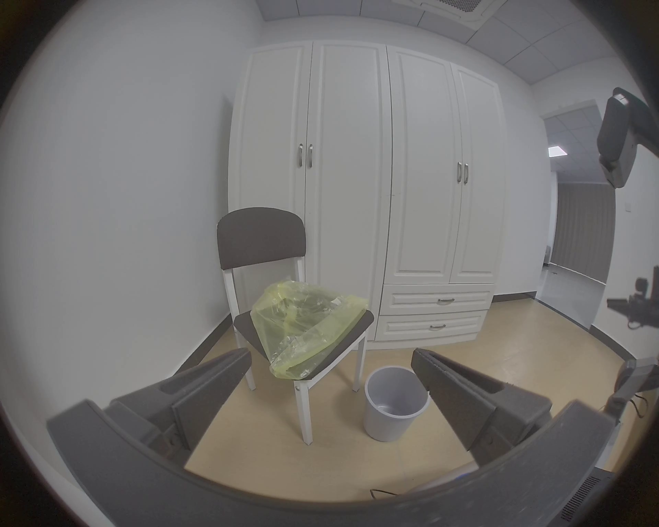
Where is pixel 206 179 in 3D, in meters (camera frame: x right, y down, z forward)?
(-0.725, -0.503, 0.864)

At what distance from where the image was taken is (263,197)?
78.5cm

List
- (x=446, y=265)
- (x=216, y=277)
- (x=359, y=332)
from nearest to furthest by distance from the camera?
(x=359, y=332) → (x=446, y=265) → (x=216, y=277)

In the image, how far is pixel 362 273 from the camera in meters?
0.876

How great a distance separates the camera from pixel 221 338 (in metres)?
1.032

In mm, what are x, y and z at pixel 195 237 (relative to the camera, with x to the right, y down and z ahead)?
(-736, -147, 832)

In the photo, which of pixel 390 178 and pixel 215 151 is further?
pixel 215 151

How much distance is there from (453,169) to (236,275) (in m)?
1.262

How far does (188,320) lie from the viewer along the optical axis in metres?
0.765

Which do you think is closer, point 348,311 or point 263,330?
point 263,330

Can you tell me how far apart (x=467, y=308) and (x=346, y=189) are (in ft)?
3.290

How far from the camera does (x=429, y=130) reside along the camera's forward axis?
0.673m

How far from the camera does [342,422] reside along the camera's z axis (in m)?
0.571

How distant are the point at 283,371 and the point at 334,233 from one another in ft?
2.065

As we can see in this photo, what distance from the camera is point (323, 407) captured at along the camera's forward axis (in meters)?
0.638

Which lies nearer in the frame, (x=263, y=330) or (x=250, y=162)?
(x=263, y=330)

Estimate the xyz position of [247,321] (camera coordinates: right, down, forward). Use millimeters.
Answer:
(-273, 192, 552)

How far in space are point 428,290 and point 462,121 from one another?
949 millimetres

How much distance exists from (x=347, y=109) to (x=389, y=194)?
0.452m

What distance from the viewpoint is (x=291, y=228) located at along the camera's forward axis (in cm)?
73.1

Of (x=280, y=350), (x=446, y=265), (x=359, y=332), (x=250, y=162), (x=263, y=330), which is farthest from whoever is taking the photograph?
(x=446, y=265)

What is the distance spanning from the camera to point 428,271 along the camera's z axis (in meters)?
0.867

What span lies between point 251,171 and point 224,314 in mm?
950
